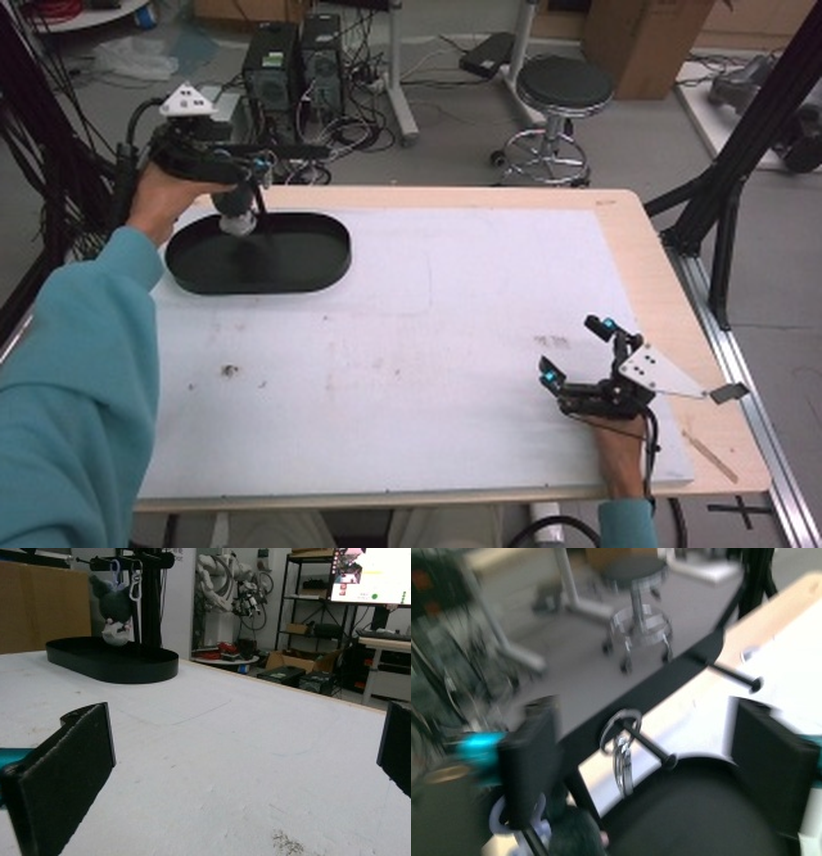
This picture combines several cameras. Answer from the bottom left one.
(1) how far between the small toy at x=112, y=608 and the point at x=134, y=695
In m, please. Format: JSON
Solution: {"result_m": 0.232}
(2) What distance is the small toy at x=112, y=608 from the camera at (m)? Format: JSON
Solution: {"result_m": 0.531}
(3) Which is the far one, the point at x=134, y=695 or the point at x=3, y=737? Format: JSON
Solution: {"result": "point at x=134, y=695"}
(4) Find which of the point at x=301, y=788 and the point at x=37, y=637 lies farther from the camera. Format: JSON
Solution: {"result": "point at x=37, y=637"}
(5) Does the gap between the lens and the point at x=262, y=661 exceed 2 m? Format: JSON
Solution: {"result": true}
(6) Estimate the distance that separates the point at x=184, y=596 and the point at x=262, y=661. In m, please. Format: JSON
Solution: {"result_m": 1.303}
(7) Tell me the distance from the viewpoint to the point at x=321, y=665. In m, please. Format: JSON
Solution: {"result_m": 2.482}
(8) Depth to the point at x=184, y=596, please. In m, please. Format: JSON
Solution: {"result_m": 2.351}
